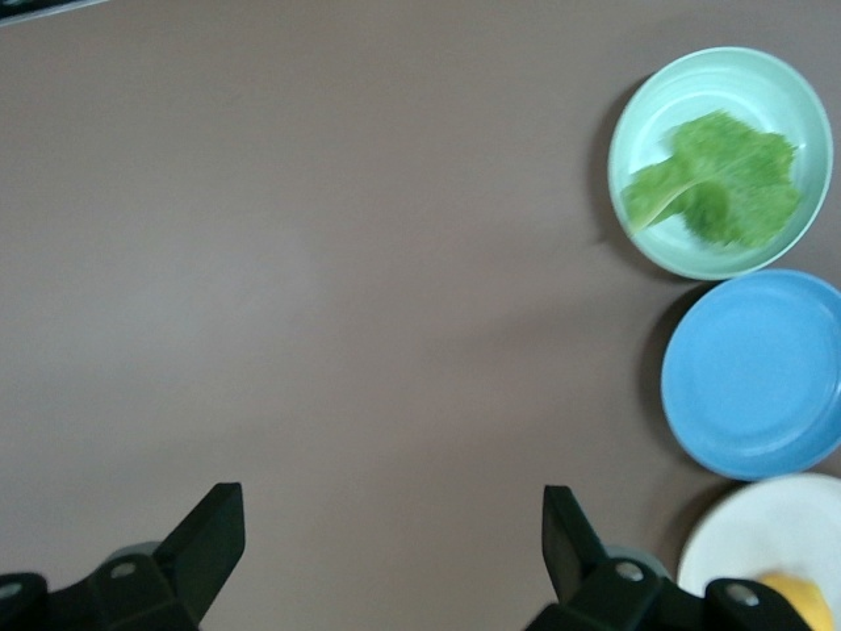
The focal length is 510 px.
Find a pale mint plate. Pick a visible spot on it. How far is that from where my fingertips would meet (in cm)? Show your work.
Where the fingertips would meet: pixel (392, 513), depth ≈ 16.4 cm
Pale mint plate: pixel (743, 82), depth ≈ 44.9 cm
Forward = object depth - fingertip depth = 44.9 - 16.4 = 28.5 cm
Right of the fingertips ≈ 29.3 cm
Down from the fingertips ≈ -27.5 cm
Total distance = √(forward² + right² + down²) = √(28.5² + 29.3² + (-27.5)²) = 49.3 cm
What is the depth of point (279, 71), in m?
0.450
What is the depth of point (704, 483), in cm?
50.4
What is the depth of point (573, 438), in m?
0.495
